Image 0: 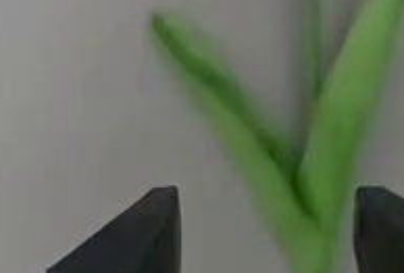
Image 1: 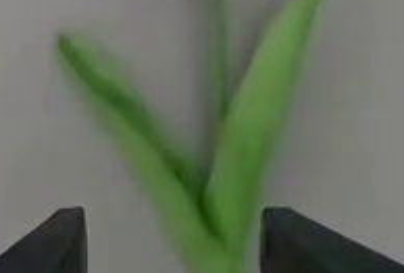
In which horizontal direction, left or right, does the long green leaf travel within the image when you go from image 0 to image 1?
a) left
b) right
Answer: a)
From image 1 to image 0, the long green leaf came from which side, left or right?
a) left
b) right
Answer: a)
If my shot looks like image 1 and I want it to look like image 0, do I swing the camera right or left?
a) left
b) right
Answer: a)
